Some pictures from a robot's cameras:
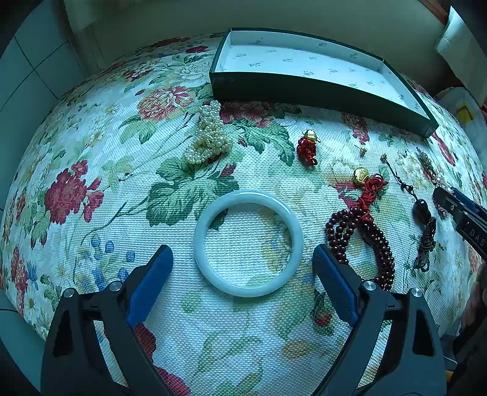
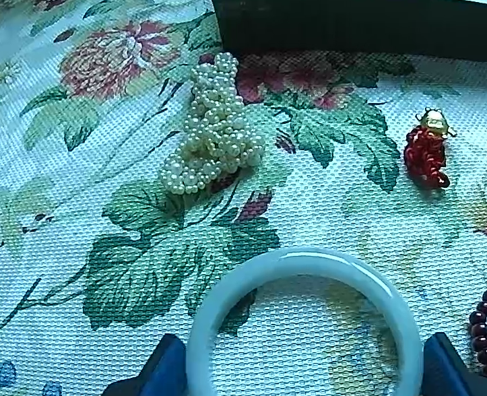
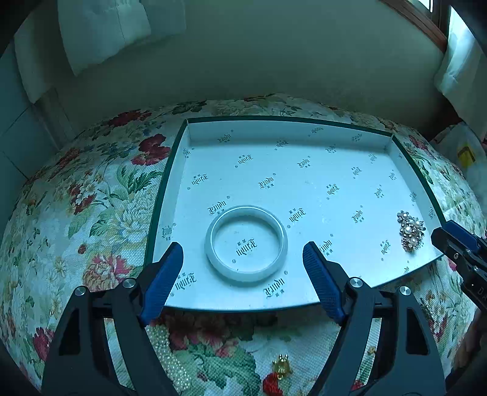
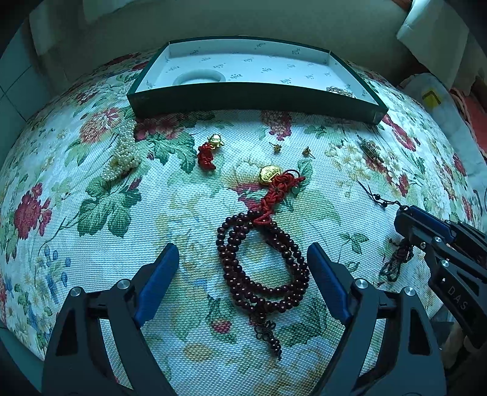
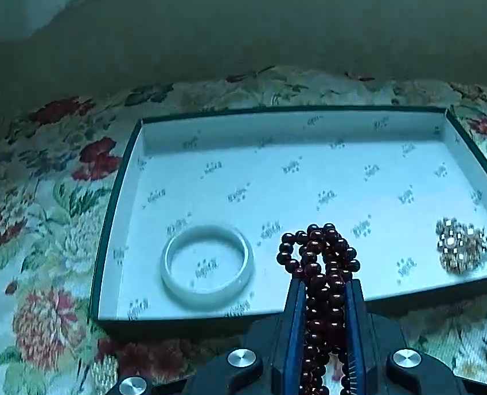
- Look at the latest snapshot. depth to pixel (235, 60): 21 inches
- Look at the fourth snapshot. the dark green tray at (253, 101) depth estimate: 7 inches
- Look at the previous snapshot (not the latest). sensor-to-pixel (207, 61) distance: 10 inches
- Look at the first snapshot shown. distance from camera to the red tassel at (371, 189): 5 inches
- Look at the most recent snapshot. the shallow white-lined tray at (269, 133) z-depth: 14 inches
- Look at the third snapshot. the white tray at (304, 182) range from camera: 8 inches
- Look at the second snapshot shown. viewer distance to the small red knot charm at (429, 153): 5 inches
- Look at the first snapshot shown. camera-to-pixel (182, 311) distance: 4 inches
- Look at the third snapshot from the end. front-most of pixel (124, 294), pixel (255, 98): Pixel (124, 294)
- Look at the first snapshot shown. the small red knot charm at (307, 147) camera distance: 5 inches
